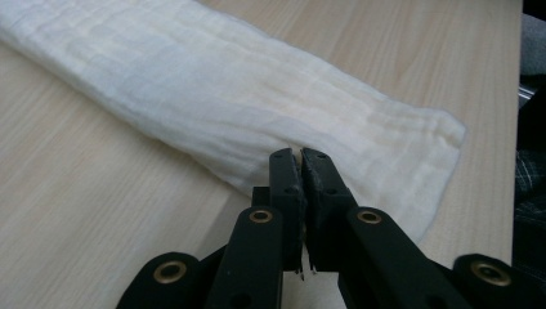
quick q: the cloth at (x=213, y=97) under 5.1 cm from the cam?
No
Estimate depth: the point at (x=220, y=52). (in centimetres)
Approximately 13.2 cm
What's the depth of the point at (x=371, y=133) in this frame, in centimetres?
Approximately 11.8 cm
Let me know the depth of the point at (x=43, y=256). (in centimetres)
Approximately 10.1 cm
